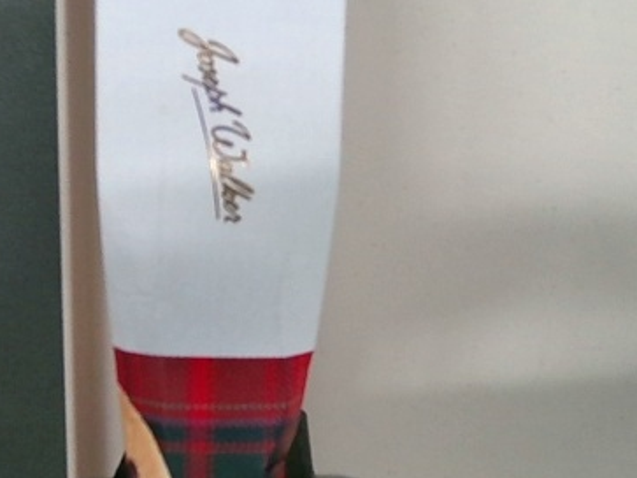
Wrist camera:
(1) The red cookie box at pixel (220, 141) or the tray at pixel (543, 248), which one's closer?
Solution: The red cookie box is in front.
(2) whats closer to the camera the point at (135, 146) or the point at (613, 99)
Solution: The point at (135, 146) is the nearer one.
(3) How distant is the red cookie box at pixel (220, 141) from the tray at pixel (543, 248), in centimetres?
Solution: They're about 14.3 cm apart.
(4) Tell me how far into the scene the point at (611, 166) sits, measured from the camera. Answer in centimetres.
Solution: Roughly 21.3 cm from the viewpoint.
(5) What's the distance from my viewpoint to the point at (427, 426), in centimetres?
Solution: About 22.3 cm from the camera.
